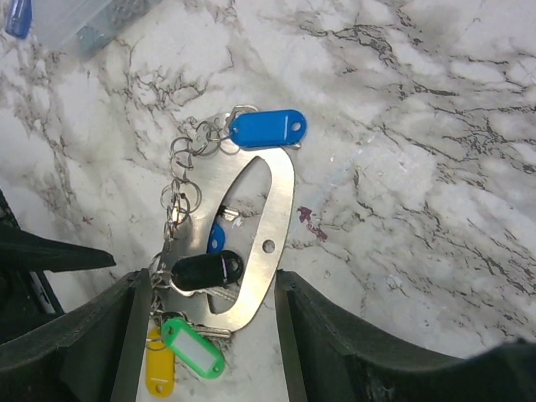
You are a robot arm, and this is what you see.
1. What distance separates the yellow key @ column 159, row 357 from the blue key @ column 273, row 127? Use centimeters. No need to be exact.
about 17 cm
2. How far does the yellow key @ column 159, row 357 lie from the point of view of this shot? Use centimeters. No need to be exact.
about 27 cm
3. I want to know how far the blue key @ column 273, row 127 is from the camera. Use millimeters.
about 239 mm
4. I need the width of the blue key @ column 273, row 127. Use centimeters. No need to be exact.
about 2 cm
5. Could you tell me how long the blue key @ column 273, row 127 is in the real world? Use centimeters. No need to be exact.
about 5 cm
